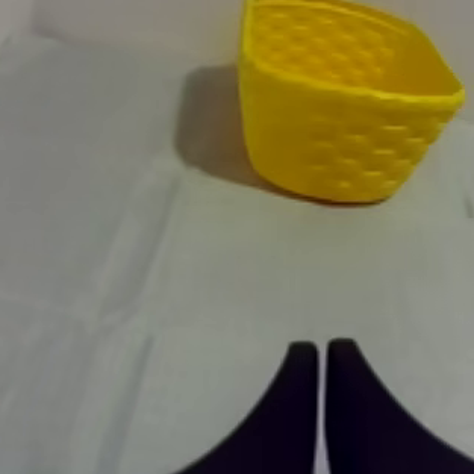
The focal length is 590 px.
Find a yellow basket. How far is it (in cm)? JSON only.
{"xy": [358, 134], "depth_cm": 44.2}
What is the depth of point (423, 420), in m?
0.345
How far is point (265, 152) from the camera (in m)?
0.477
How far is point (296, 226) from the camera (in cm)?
46.7
